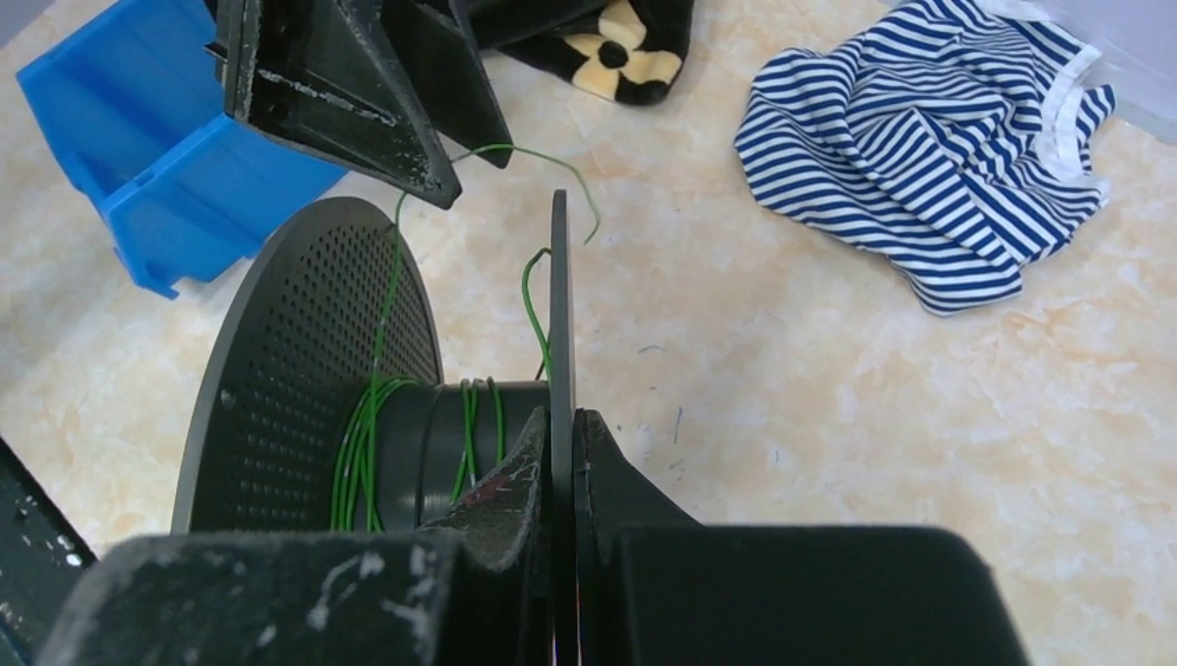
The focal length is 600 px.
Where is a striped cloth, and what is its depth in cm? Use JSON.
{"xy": [913, 138], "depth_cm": 38.5}
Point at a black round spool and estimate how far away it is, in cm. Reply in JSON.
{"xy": [288, 373], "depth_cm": 14.2}
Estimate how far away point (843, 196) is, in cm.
39.3
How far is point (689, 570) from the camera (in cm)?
3.2
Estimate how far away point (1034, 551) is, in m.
0.354
